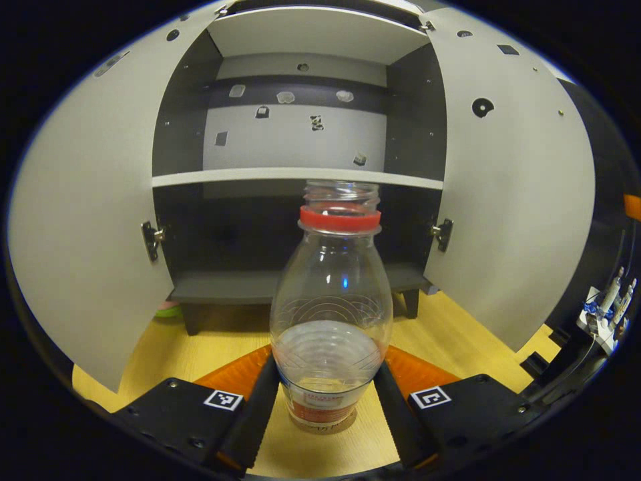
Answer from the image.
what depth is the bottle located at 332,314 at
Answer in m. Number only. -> 0.081
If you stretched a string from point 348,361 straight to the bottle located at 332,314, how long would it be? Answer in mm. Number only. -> 31
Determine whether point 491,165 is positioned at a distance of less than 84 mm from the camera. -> no
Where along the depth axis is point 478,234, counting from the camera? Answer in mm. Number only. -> 241
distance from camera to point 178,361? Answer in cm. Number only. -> 24.9
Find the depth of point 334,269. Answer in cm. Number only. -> 8.1
